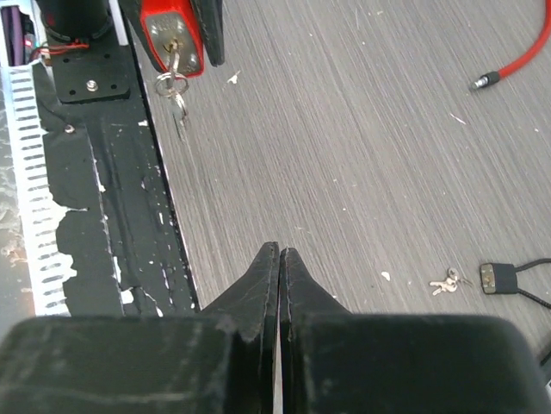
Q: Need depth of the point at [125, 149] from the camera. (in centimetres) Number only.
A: 38.3
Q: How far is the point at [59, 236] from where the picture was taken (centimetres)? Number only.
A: 34.2
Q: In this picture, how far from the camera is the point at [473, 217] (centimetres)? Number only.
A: 43.4
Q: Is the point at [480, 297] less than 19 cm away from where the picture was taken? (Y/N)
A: N.
